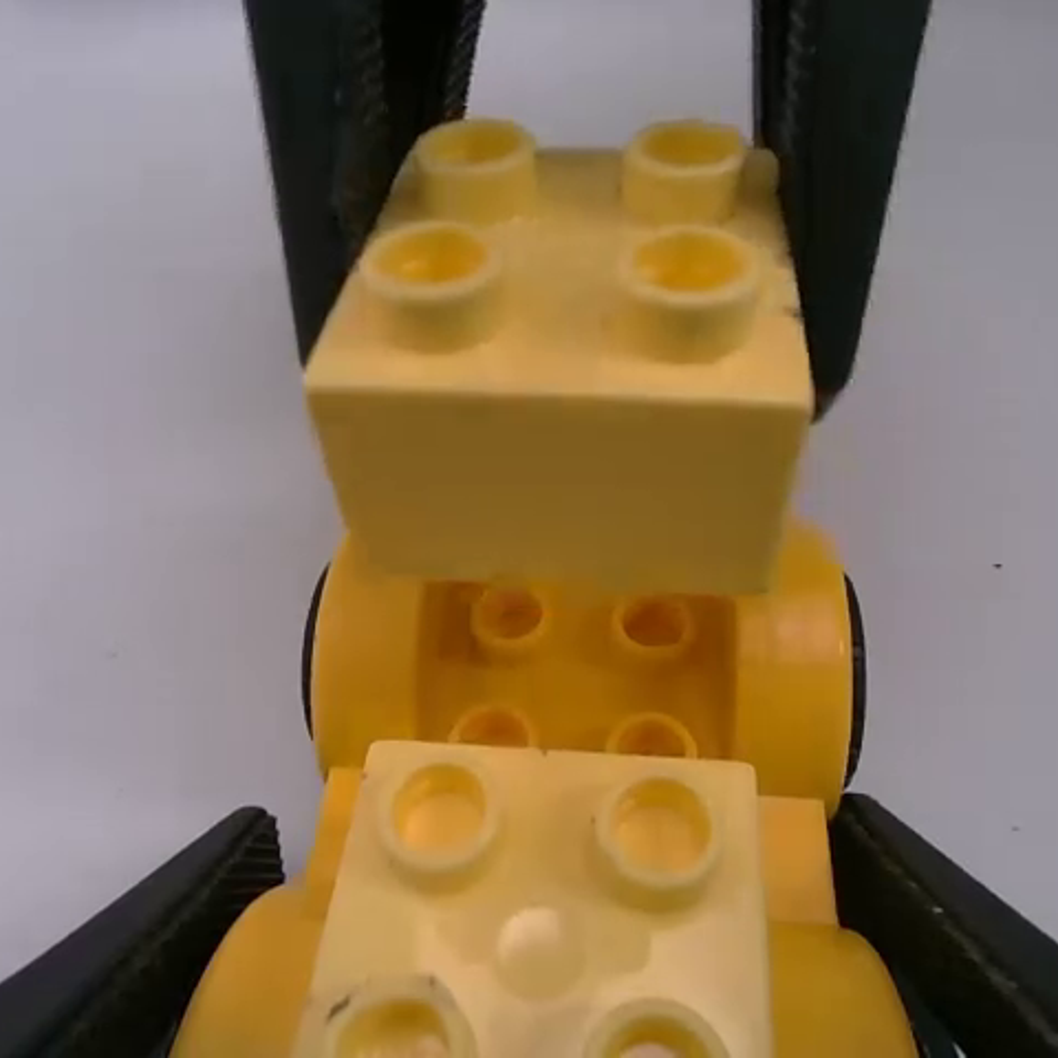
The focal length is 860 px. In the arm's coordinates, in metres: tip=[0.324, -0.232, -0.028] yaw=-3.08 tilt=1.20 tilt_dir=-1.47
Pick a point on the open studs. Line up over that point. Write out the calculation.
Open studs: pixel (583, 673)
Spot straight below the gripper: (550, 849)
Offset right in the image ≈ 0.005 m
Offset up in the image ≈ 0.012 m
Image right, in the arm's axes = (cos(yaw), sin(yaw)) = (cos(-3.08), sin(-3.08)) = (-0.998, -0.062)
Image up, in the arm's axes = (-sin(yaw), cos(yaw)) = (0.062, -0.998)
Move = offset right · image right + offset up · image up = 0.005 · (-0.998, -0.062) + 0.012 · (0.062, -0.998) = (-0.004, -0.012) m
New position = tip + move = (0.324, -0.232) + (-0.004, -0.012) = (0.320, -0.244) m
Length of the move = √((-0.004)² + (-0.012)²) = 0.013 m
Lined up before the move (within 0.02 m)? 0.013 < 0.02, so yes
